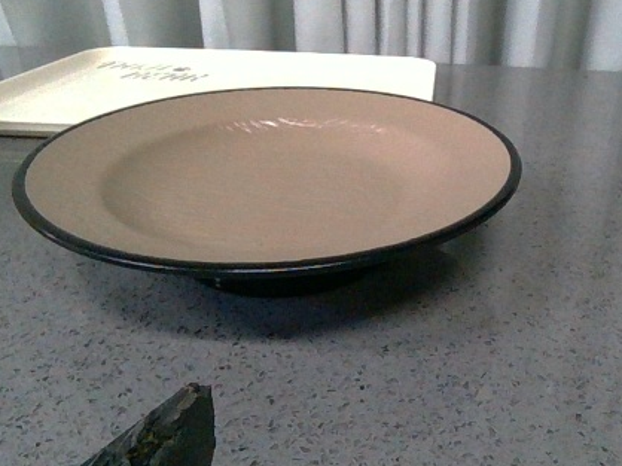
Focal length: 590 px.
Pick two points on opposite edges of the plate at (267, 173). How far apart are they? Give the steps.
Actual size ≈ 19.9 cm
Edges: (12, 190), (515, 190)
Size in the image = 515 − 12 = 503 px
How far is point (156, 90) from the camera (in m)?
0.569
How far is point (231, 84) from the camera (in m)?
0.595
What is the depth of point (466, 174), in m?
0.279
